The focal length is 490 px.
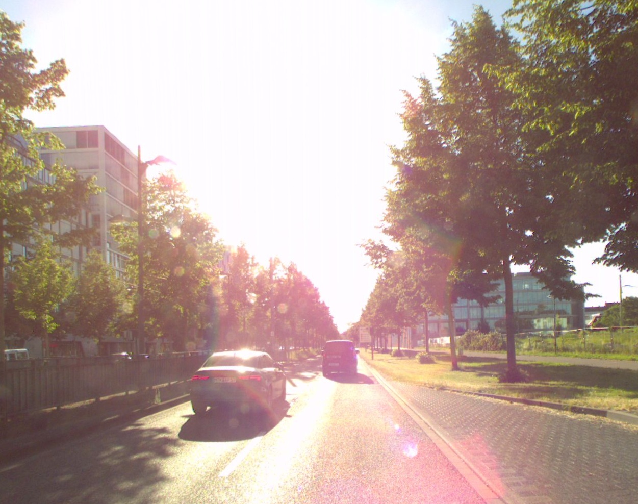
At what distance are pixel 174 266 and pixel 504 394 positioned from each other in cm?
1125

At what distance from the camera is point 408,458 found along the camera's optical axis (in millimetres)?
6240

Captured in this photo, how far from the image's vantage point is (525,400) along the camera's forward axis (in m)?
10.4

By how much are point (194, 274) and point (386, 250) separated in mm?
13032

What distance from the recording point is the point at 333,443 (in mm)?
7469

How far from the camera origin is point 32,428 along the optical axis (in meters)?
7.83

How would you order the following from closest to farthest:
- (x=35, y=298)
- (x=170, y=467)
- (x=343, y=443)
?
(x=170, y=467) < (x=343, y=443) < (x=35, y=298)

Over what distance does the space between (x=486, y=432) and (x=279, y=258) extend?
41.8 m

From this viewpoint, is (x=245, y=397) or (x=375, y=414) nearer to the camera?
(x=245, y=397)

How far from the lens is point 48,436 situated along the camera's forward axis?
764 centimetres

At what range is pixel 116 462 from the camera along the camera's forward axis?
647cm

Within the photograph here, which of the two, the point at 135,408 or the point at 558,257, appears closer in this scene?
the point at 135,408

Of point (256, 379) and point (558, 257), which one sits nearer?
point (256, 379)

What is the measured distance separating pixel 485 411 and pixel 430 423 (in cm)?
175

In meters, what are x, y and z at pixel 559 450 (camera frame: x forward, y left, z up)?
(6.09, -3.21, -2.58)

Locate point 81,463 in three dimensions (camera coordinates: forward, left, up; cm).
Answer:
(648, 321, -282)

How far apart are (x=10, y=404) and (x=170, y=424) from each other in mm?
2906

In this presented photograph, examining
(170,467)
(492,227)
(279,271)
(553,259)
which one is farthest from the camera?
(279,271)

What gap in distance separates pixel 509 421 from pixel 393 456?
123 inches

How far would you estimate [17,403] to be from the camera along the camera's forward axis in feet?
25.7

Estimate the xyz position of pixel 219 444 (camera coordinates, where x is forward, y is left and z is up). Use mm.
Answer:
(7610, 1585, -3028)

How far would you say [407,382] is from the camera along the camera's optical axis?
18.4 m

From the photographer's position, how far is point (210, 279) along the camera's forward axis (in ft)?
62.0
